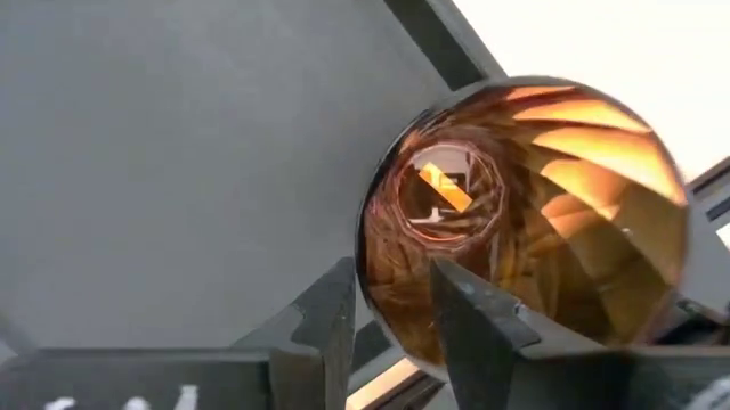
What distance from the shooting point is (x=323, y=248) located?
22.2 centimetres

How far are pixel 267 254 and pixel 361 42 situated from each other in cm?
13.4

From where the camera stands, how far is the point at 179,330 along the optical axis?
233 millimetres

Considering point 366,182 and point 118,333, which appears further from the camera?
point 118,333

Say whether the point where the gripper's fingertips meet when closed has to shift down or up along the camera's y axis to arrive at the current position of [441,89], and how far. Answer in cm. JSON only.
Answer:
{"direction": "up", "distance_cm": 8.4}

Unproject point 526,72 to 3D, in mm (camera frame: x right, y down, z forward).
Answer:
(93, -77, 210)

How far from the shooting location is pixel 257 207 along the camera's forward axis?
219mm

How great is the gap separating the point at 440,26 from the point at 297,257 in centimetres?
15.5

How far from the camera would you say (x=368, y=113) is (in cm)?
20.9

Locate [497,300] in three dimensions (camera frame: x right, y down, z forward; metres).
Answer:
(0.028, 0.019, 0.076)

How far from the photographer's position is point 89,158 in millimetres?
216

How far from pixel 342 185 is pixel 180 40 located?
0.396 feet

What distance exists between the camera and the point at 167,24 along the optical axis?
203mm

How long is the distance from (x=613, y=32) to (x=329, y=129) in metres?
0.169

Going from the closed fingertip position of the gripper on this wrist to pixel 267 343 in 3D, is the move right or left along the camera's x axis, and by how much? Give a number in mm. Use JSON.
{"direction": "left", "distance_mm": 26}

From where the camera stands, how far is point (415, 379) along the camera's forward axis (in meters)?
0.224

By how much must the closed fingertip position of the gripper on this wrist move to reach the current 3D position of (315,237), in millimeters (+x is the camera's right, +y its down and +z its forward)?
(-39, 0, 112)

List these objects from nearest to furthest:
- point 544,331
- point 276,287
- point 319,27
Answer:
point 544,331
point 319,27
point 276,287

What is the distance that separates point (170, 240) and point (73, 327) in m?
0.089

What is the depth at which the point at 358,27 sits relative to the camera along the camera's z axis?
0.661 ft

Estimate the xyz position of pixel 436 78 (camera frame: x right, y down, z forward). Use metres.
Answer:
(0.040, -0.072, 0.205)

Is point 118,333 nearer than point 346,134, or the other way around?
point 346,134

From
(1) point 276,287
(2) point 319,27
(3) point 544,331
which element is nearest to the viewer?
(3) point 544,331

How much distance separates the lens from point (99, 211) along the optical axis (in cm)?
22.2

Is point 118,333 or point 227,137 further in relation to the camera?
point 118,333

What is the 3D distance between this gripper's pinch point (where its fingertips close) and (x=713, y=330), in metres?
0.123

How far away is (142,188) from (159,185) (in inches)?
0.42
